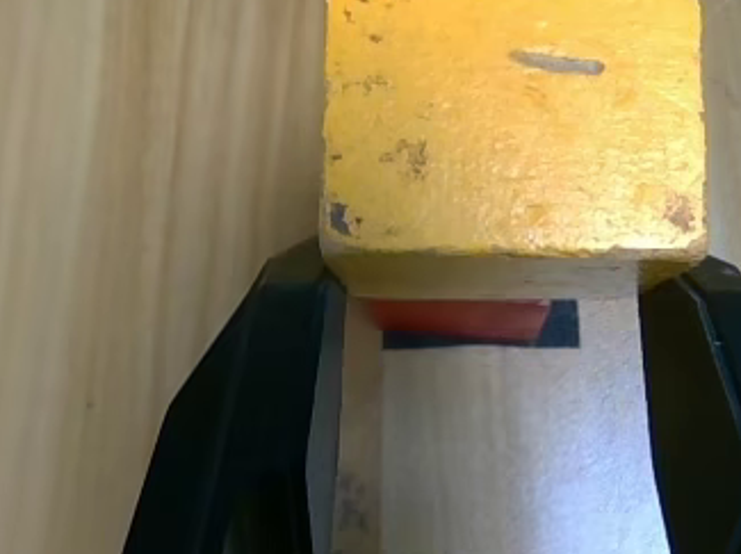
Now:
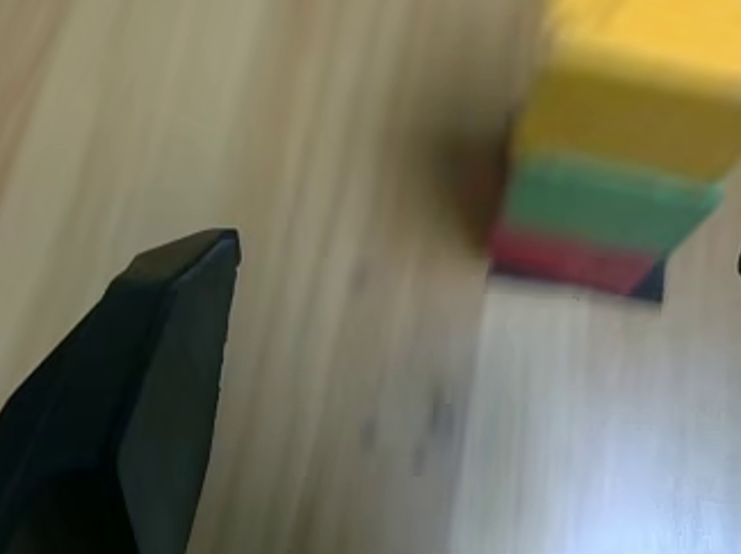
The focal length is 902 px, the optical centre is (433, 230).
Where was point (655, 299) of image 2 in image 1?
[570, 344]
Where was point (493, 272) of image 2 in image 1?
[387, 343]
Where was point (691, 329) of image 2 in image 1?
[612, 364]
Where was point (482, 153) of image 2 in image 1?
hidden
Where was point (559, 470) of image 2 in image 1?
[486, 548]
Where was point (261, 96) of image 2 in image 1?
[112, 181]
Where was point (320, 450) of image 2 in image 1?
out of view
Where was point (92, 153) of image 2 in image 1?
out of view
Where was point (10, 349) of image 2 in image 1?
out of view
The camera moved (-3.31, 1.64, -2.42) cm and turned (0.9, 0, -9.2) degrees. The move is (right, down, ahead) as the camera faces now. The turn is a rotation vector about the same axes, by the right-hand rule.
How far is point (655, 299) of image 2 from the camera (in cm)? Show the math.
In image 1: (570, 344)
Lens distortion: small
Without the rotation = (570, 344) rotated by (-0.9, 0, 9.2) degrees = (549, 379)
Parallax in x = 549 - 655 = -106 px
Pixels from centre = 549 - 433 = 116 px
Depth = (focal length × move right - pixels from centre × move ahead) / parallax = (902 × (-3.31) - 116 × (-2.42)) / (-106) = (-2985.62 - (-280.72)) / (-106) = -2704.9 / (-106) = 25.5 cm
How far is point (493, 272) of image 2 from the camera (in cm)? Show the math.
In image 1: (387, 343)
Lens distortion: small
Without the rotation = (387, 343) rotated by (-0.9, 0, 9.2) degrees = (368, 349)
Parallax in x = 368 - 493 = -125 px
Pixels from centre = 368 - 433 = -65 px
Depth = (focal length × move right - pixels from centre × move ahead) / parallax = (902 × (-3.31) - (-65) × (-2.42)) / (-125) = (-2985.62 - 157.3) / (-125) = -3142.92 / (-125) = 25.1 cm
